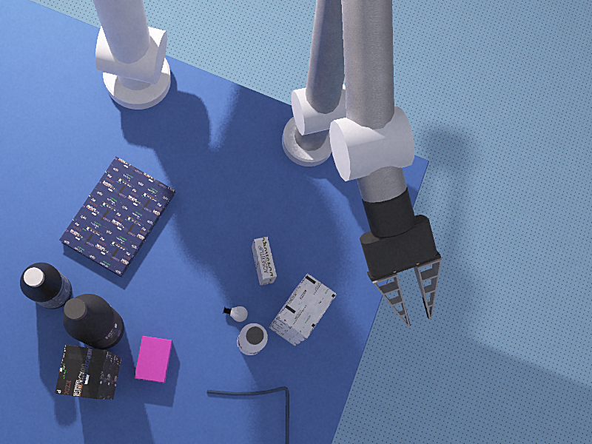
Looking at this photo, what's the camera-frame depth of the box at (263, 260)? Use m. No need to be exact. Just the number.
1.3
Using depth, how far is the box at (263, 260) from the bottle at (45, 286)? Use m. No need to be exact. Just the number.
0.4
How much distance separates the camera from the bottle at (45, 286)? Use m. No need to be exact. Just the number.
1.2
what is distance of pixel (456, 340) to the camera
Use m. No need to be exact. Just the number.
2.1
